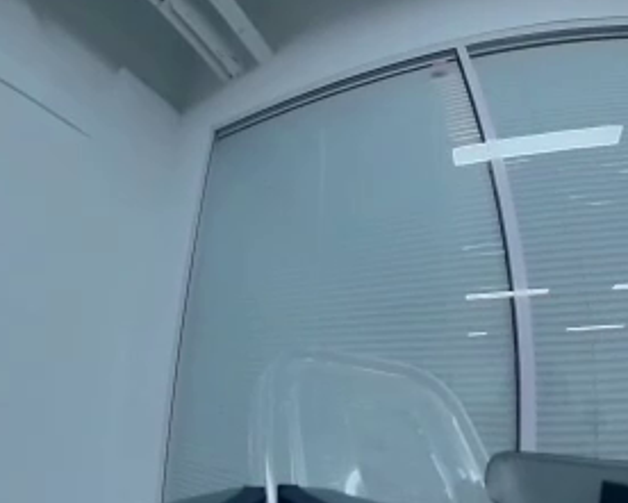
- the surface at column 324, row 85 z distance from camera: 130.5cm
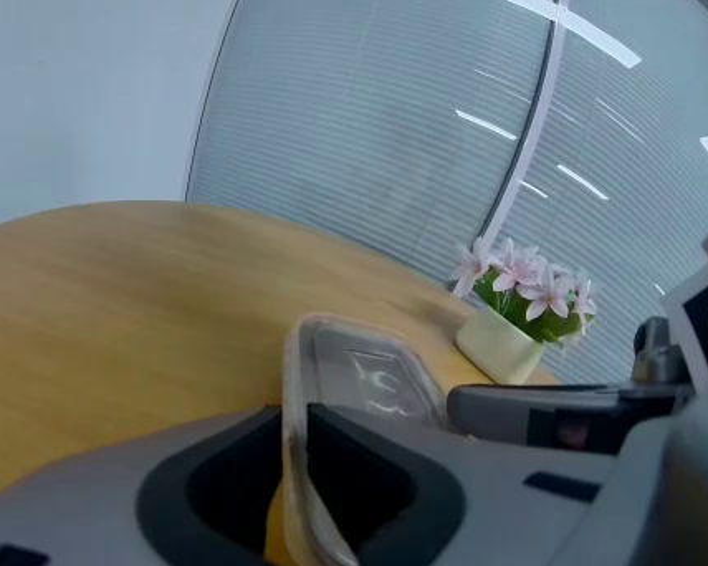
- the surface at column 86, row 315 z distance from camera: 11.6cm
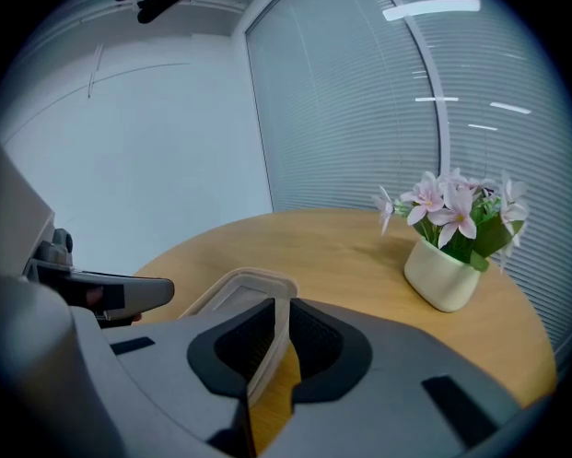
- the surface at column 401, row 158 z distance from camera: 40.3cm
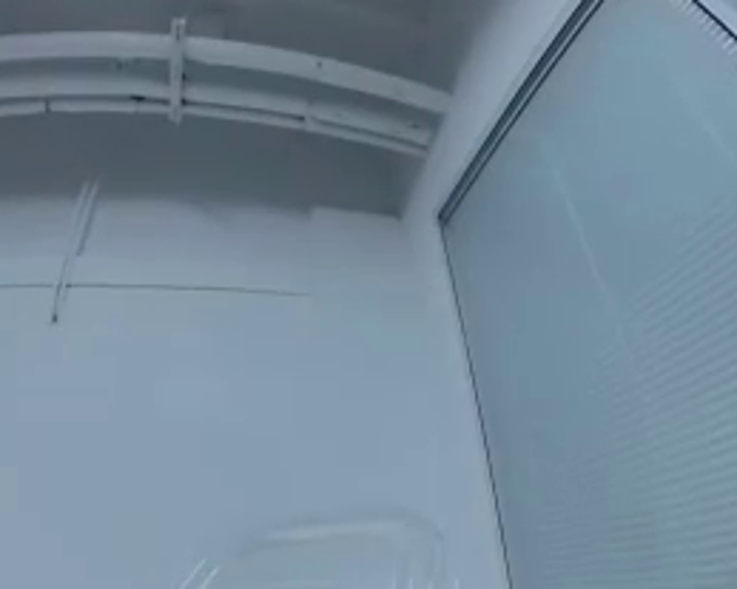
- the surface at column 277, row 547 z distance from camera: 100.0cm
